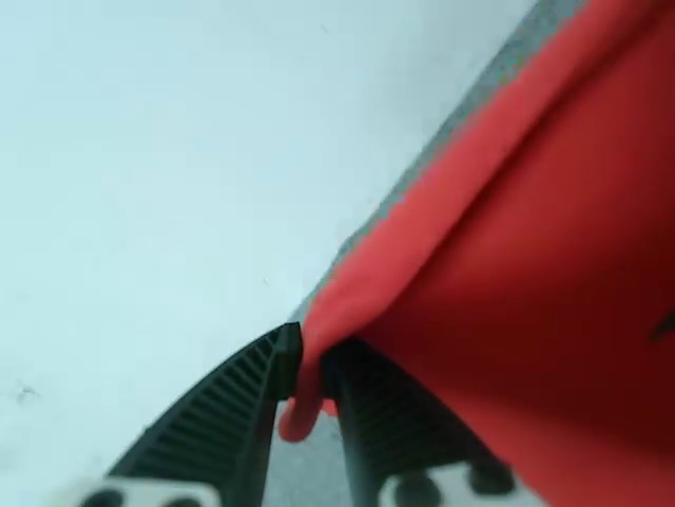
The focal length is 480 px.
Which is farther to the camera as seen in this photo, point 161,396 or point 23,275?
point 161,396

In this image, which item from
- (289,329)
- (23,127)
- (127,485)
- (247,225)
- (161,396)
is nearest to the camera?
(127,485)

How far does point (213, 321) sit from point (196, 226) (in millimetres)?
105

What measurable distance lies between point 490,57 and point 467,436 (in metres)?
0.338

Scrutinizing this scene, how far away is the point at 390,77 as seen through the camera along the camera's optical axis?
350 mm

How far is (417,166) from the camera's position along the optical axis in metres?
0.390

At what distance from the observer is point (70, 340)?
0.406m

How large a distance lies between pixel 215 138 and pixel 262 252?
0.356 ft

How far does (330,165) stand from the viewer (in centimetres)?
37.7

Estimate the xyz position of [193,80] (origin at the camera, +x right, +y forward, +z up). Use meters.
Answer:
(-0.093, 0.312, 0.113)

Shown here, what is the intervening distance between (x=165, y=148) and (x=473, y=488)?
314mm

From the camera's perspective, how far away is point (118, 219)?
35.3 centimetres

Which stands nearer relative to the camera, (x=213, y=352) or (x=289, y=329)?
(x=289, y=329)

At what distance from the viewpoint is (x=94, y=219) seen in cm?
34.8

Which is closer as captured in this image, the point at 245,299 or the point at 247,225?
the point at 247,225

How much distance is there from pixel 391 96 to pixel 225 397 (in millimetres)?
306

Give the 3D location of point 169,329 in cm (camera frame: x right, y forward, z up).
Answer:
(-15.0, 42.9, -6.7)

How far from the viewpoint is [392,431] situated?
3.55 inches

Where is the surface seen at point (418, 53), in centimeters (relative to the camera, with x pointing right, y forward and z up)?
(6.0, 34.6, 14.5)

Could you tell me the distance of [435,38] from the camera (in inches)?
13.53

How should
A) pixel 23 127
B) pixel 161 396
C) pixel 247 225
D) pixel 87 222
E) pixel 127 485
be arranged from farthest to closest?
pixel 161 396, pixel 247 225, pixel 87 222, pixel 23 127, pixel 127 485

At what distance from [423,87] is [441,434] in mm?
320

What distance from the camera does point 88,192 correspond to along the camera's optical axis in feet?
1.100
